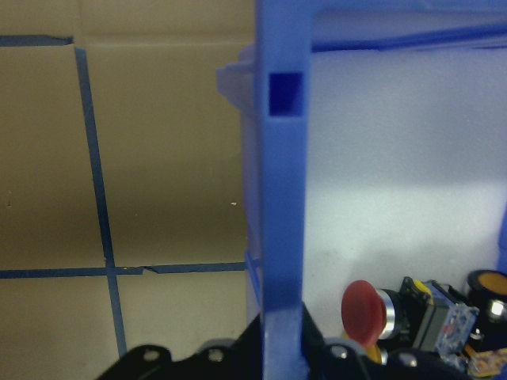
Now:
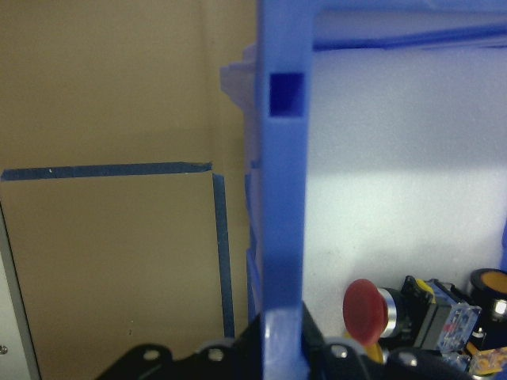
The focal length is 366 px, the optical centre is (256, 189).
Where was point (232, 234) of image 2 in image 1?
[97, 108]
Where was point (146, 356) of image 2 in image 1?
on the gripper
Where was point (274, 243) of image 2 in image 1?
moved
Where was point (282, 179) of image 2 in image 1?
moved
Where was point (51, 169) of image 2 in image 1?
out of view
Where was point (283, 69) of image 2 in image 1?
moved
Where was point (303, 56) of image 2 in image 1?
moved
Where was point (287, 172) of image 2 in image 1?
moved
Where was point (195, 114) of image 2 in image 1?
out of view
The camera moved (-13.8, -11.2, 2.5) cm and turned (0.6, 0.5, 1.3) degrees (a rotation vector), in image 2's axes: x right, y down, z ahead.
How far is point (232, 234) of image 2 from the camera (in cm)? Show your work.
Same point in image 1: (97, 108)
Lens distortion: small
With the camera's turn undone = (97, 108) rotated by (-0.6, -0.5, -1.3) degrees = (92, 115)
Parallax in x = 92 - 232 = -140 px
Pixels from centre = 92 - 256 = -164 px
Depth = (focal length * move right - pixels from centre * move ahead) / parallax = (366 * (-13.8) - (-164) * 2.5) / (-140) = (-5050.8 - (-410)) / (-140) = -4640.8 / (-140) = 33.1 cm
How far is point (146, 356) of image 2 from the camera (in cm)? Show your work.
Same point in image 1: it moves with the camera, so can't triangulate
Depth by eye ~ 10.3 cm
